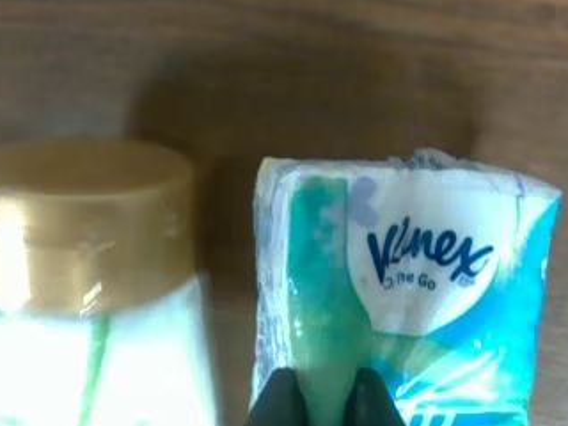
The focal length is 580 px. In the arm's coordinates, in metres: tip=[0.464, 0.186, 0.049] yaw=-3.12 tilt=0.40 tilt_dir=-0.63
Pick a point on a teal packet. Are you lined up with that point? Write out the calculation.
Teal packet: at (405, 242)
Going straight down, the gripper lands at: (322, 399)
Error right in the image ≈ 0.013 m
Error up in the image ≈ 0.027 m
Image right, in the arm's axes = (cos(yaw), sin(yaw)) = (cos(-3.12), sin(-3.12)) = (-1.000, -0.022)
Image up, in the arm's axes = (-sin(yaw), cos(yaw)) = (0.022, -1.000)
Move = error right × image right + error up × image up = 0.013 × (-1.000, -0.022) + 0.027 × (0.022, -1.000) = (-0.012, -0.027) m
Goal = tip + move = (0.464, 0.186) + (-0.012, -0.027) = (0.452, 0.159) m
Length of the move = √((-0.012)² + (-0.027)²) = 0.030 m
Lined up (within 0.02 m)? 0.030 ≥ 0.02, so no
